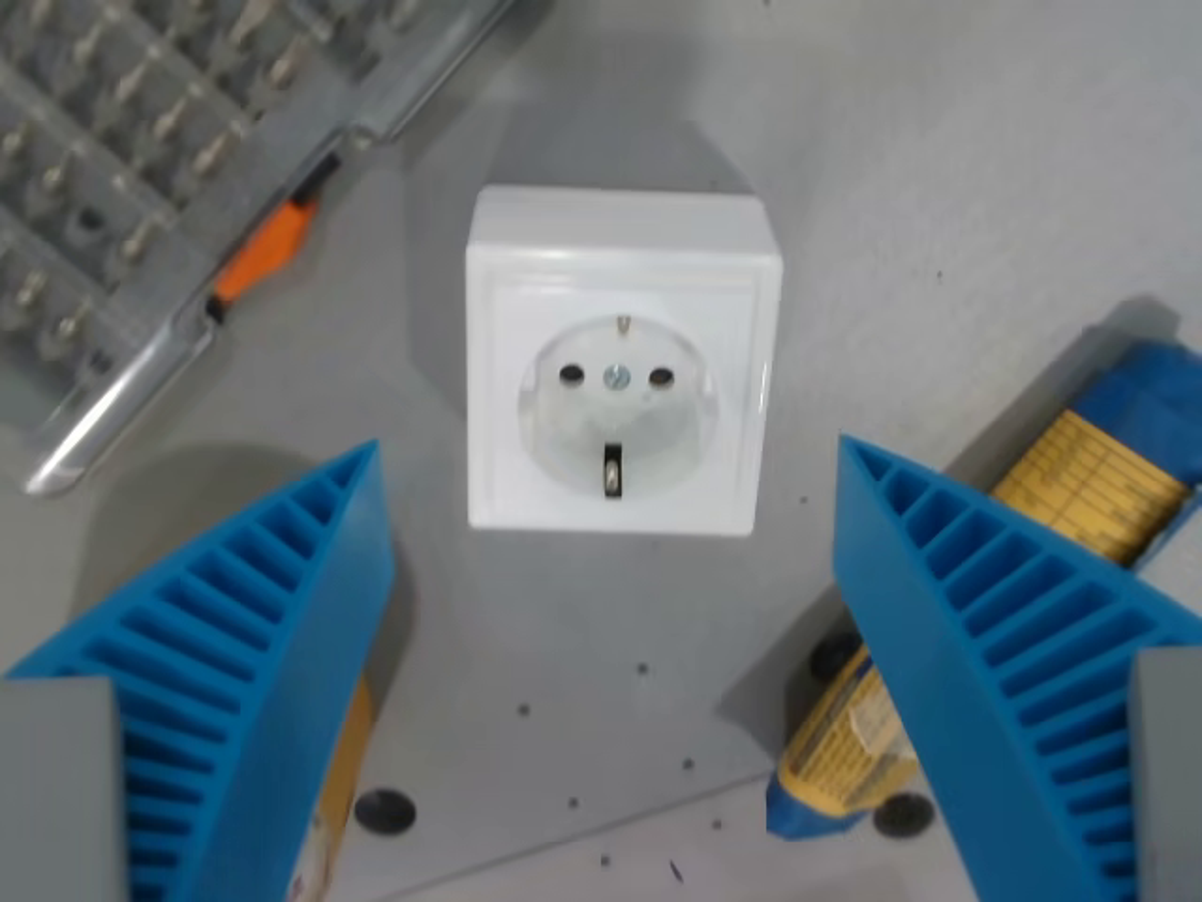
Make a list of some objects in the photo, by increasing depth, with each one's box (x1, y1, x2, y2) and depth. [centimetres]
- metal bit case: [0, 0, 513, 494]; 23.0 cm
- white power socket: [468, 186, 781, 536]; 23.5 cm
- blue and yellow tube: [766, 342, 1202, 840]; 25.9 cm

